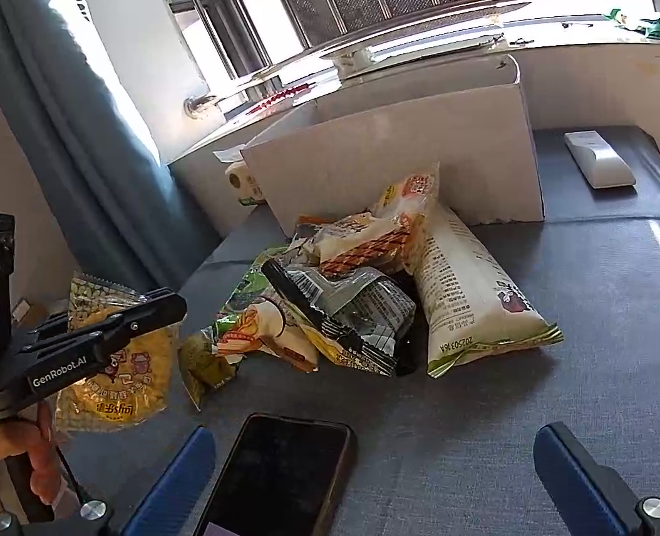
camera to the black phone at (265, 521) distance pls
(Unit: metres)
It's 0.163 m away.
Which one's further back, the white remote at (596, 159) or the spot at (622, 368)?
That's the white remote at (596, 159).
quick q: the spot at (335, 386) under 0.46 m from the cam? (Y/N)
Y.
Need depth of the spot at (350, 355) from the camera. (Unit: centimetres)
I'd say 20.1 cm.
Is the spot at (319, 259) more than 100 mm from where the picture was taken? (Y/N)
Y.
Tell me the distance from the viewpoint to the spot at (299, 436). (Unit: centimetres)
Estimated at 19.9 cm.
